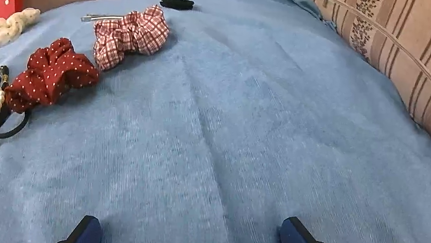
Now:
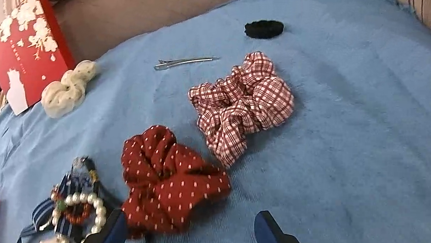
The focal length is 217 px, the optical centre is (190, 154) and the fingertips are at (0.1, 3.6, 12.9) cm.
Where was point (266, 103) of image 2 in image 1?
[145, 30]
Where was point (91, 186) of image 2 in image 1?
[0, 84]
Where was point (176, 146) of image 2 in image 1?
[71, 51]
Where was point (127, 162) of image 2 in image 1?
[33, 57]
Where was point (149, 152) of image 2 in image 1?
[50, 53]
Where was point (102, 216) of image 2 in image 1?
[0, 102]
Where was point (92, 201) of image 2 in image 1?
out of view
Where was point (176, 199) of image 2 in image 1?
[55, 71]
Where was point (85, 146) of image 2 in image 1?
[6, 61]
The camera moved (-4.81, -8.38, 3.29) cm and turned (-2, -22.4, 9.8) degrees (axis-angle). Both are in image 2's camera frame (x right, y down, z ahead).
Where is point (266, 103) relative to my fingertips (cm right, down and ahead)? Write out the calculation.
Same point in image 1: (145, 30)
Lens distortion: too large to triangulate
Estimated depth ≈ 14.7 cm
Right of the camera ≈ 5.5 cm
Down from the camera ≈ -3.7 cm
Offset = (right, down, depth) - fingertips = (5.5, -3.7, 14.7) - (0.1, 3.6, 12.9) = (5.4, -7.3, 1.8) cm
Between the fingers? no
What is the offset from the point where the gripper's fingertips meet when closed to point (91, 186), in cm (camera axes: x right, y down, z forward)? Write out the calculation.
Same point in image 1: (0, 84)
Lens distortion: too large to triangulate
Estimated depth ≈ 19.1 cm
Right of the camera ≈ -9.6 cm
Down from the camera ≈ 3.1 cm
Offset = (right, down, depth) - fingertips = (-9.6, 3.1, 19.1) - (0.1, 3.6, 12.9) = (-9.7, -0.5, 6.2) cm
Between the fingers? no
